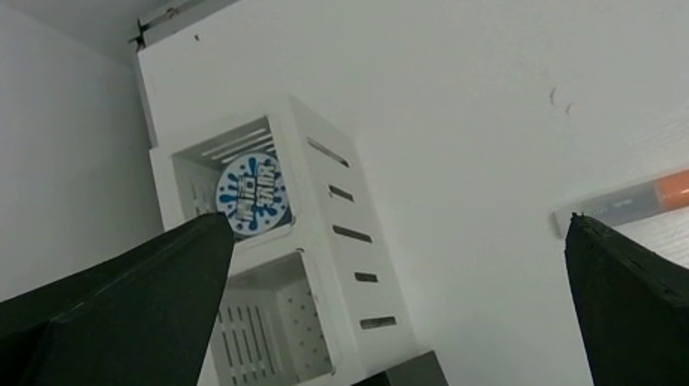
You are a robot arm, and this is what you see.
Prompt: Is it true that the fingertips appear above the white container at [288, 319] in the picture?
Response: yes

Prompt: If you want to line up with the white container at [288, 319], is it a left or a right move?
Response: left

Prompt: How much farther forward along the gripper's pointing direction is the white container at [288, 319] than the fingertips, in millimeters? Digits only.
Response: 116

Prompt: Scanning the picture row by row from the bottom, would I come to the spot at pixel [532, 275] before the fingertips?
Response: yes

